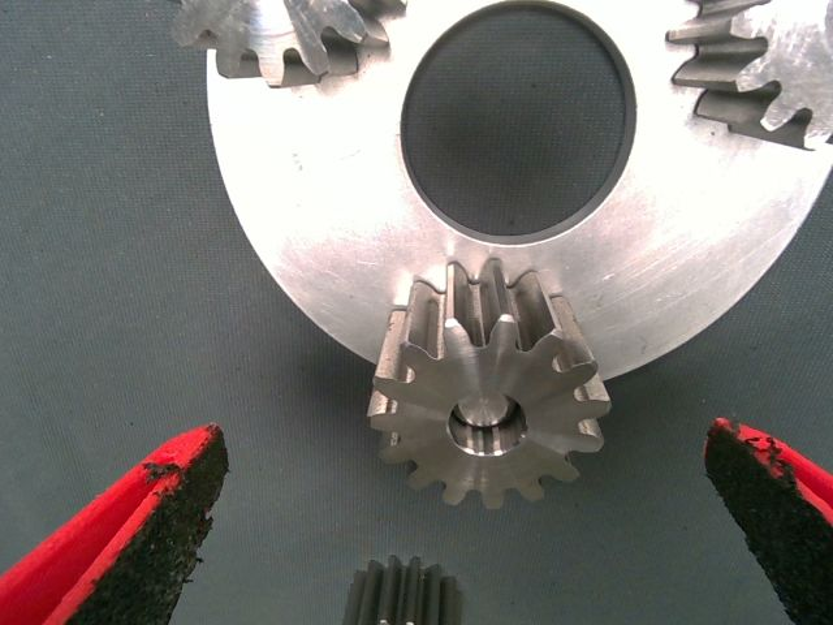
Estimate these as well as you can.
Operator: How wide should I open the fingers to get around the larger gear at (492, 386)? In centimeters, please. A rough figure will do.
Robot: 5 cm
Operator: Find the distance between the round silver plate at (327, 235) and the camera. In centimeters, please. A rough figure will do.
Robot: 12 cm
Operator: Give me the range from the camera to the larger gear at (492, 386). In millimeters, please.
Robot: 102 mm
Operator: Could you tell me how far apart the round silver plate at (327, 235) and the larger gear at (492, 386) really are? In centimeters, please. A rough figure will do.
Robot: 5 cm
